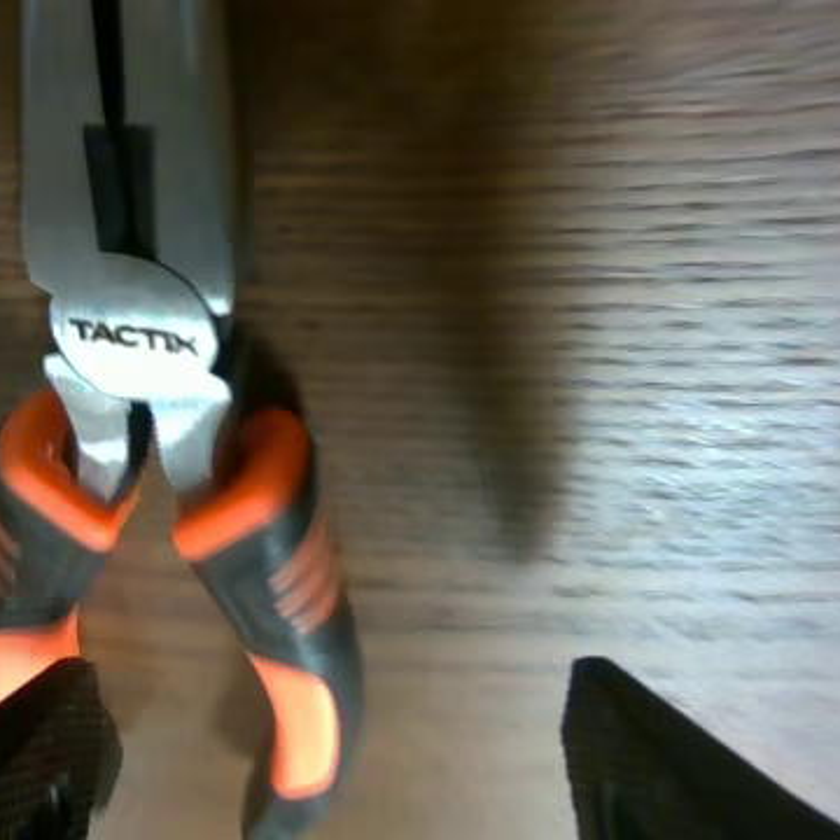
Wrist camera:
> Straight-line distance, gripper fingertips to the orange-handled pliers (metres)? Just the number.
0.06
